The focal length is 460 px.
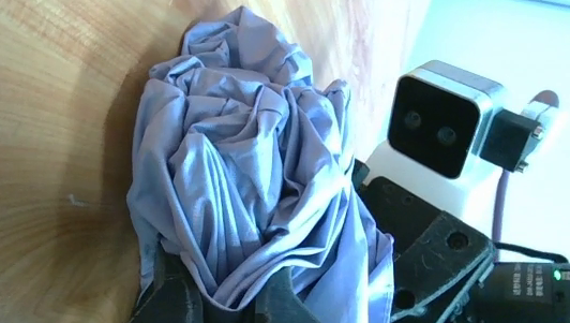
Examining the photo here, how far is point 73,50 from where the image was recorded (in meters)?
0.095

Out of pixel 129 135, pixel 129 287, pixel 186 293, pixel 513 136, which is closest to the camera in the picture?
pixel 186 293

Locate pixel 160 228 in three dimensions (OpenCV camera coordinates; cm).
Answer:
(-3.1, 1.7, 11.2)

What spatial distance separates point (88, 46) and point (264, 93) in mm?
47

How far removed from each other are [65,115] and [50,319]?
0.183 ft

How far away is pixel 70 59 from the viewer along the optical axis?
95mm

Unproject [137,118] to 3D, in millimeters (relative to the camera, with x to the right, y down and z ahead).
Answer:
(-38, -11, 116)

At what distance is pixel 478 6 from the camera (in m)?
0.843

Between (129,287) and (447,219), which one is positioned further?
(447,219)

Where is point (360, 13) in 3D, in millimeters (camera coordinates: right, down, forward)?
(52, -104, 345)

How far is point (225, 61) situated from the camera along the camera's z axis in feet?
0.459

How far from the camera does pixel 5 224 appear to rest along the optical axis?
90 millimetres

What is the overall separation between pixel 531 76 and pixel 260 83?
2.569 ft

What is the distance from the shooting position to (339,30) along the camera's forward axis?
30.4cm

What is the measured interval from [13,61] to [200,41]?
6.5cm

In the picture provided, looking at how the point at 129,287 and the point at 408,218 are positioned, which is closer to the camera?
the point at 129,287

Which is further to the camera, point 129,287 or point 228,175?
point 129,287

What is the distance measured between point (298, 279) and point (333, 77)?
226 millimetres

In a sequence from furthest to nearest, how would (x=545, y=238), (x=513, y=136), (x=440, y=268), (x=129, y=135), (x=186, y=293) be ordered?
(x=545, y=238), (x=513, y=136), (x=440, y=268), (x=129, y=135), (x=186, y=293)

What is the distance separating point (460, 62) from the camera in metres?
0.823

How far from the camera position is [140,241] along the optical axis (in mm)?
121

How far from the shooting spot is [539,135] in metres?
0.206

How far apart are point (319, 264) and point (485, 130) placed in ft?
0.403
